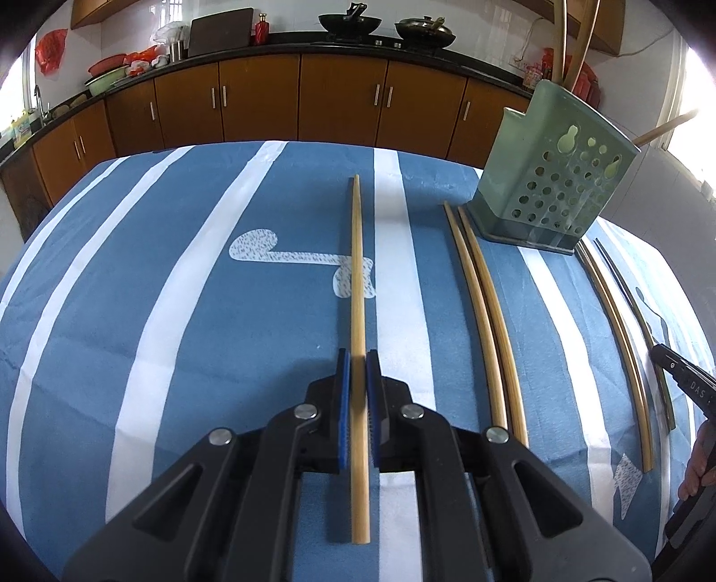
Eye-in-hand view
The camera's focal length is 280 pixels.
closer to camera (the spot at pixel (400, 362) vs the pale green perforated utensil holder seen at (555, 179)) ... the spot at pixel (400, 362)
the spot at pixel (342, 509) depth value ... 8.4 cm
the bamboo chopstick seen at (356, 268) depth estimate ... 16.4 cm
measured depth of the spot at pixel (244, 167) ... 23.7 cm
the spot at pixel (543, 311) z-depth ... 16.4 cm
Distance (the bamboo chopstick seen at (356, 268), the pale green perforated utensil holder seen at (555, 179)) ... 16.7 cm
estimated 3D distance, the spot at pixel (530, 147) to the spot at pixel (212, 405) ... 23.9 cm
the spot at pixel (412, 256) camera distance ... 18.0 cm
